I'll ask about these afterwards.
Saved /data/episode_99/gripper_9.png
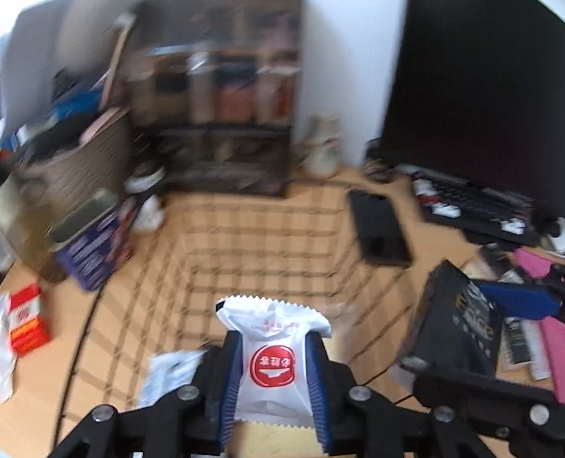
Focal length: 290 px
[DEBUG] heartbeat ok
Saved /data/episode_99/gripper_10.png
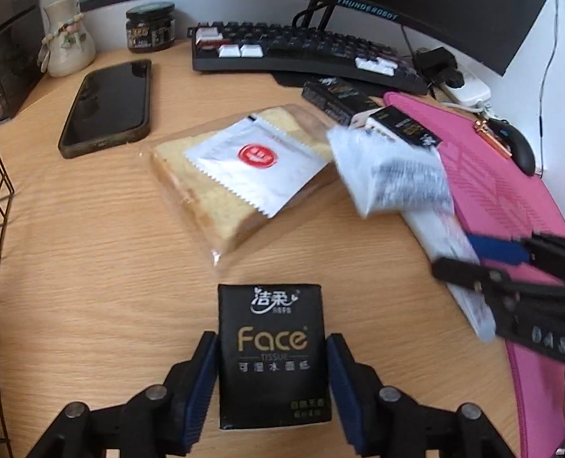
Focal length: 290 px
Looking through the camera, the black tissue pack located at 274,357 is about 10.4cm away.
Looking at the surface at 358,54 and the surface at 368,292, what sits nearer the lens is the surface at 368,292.
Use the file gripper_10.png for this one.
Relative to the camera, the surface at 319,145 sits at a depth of 18.7cm.
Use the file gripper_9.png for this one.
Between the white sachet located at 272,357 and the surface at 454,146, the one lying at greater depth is the surface at 454,146.
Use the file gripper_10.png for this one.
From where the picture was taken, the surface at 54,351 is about 10.2cm away.
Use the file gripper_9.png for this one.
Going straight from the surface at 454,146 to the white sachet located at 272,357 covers 36.9cm.
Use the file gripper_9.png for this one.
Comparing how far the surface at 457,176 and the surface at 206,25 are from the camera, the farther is the surface at 457,176.
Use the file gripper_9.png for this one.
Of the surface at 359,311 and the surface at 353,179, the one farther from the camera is the surface at 353,179.
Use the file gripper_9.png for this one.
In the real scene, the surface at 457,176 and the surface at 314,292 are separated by 27.5cm, point to point.
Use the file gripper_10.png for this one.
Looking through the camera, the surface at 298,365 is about 10.4cm away.
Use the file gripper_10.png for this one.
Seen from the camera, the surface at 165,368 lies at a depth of 11.3cm.
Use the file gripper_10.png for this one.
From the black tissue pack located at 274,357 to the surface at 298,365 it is 1.1cm.
